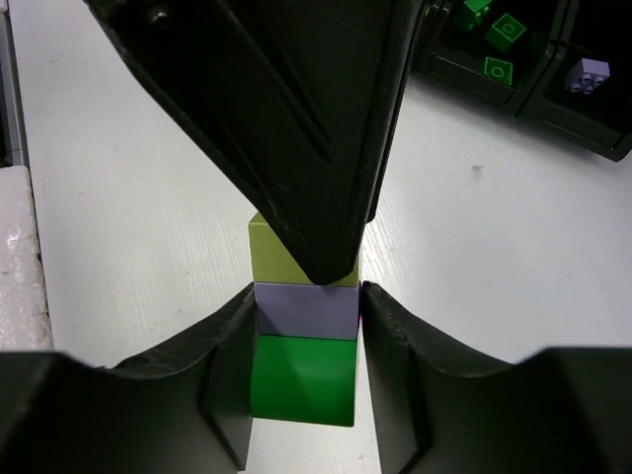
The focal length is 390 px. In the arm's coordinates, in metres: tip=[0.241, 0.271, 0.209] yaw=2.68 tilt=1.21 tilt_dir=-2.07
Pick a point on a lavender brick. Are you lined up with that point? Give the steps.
Lavender brick: at (306, 311)
Going straight down, the gripper lands at: (312, 289)
Offset right in the image ≈ -0.004 m
Offset up in the image ≈ -0.011 m
Image right, in the arm's axes = (cos(yaw), sin(yaw)) = (cos(2.68), sin(2.68)) = (-0.895, 0.445)
Image up, in the arm's axes = (-sin(yaw), cos(yaw)) = (-0.445, -0.895)
Move = offset right · image right + offset up · image up = -0.004 · (-0.895, 0.445) + (-0.011) · (-0.445, -0.895) = (0.008, 0.008) m
New position = tip + move = (0.241, 0.271) + (0.008, 0.008) = (0.249, 0.279) m
Length of the move = √(0.008² + 0.008²) = 0.011 m
Lined up (within 0.02 m)? 0.011 < 0.02, so yes
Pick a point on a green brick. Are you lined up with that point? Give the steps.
Green brick: at (301, 390)
Going straight down, the gripper lands at: (312, 289)
Offset right in the image ≈ -0.005 m
Offset up in the image ≈ -0.036 m
Image right, in the arm's axes = (cos(yaw), sin(yaw)) = (cos(2.68), sin(2.68)) = (-0.895, 0.445)
Image up, in the arm's axes = (-sin(yaw), cos(yaw)) = (-0.445, -0.895)
Move = offset right · image right + offset up · image up = -0.005 · (-0.895, 0.445) + (-0.036) · (-0.445, -0.895) = (0.020, 0.030) m
New position = tip + move = (0.241, 0.271) + (0.020, 0.030) = (0.261, 0.301) m
Length of the move = √(0.020² + 0.030²) = 0.036 m
Lined up (within 0.02 m)? 0.036 ≥ 0.02, so no
